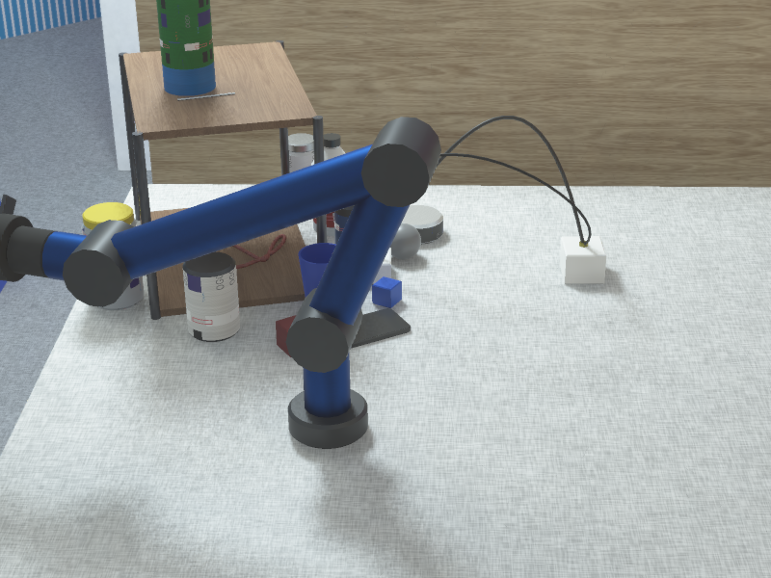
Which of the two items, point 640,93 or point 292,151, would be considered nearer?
point 292,151

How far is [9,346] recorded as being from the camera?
10.930 feet

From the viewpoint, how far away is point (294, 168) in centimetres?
236.3

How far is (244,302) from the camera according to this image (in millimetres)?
2047

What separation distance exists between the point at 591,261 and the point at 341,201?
0.625 m

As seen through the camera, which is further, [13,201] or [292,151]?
[292,151]

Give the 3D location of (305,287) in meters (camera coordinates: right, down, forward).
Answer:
(-0.114, -0.002, 1.995)

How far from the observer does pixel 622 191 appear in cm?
240.9

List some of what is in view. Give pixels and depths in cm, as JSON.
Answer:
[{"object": "ball", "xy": [406, 242], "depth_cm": 215.0}]

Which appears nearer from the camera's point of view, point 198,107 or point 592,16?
point 198,107

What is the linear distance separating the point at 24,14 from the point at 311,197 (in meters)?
4.237

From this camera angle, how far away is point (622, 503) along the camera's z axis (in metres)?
1.621

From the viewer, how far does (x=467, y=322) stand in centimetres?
200.5

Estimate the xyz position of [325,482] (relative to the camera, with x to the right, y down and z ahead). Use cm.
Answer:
(-7.2, 23.1, 166.3)

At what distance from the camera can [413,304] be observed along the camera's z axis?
2.053m

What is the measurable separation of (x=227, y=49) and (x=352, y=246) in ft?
2.356

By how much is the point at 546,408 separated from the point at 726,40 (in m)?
1.015

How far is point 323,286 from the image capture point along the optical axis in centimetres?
164.8
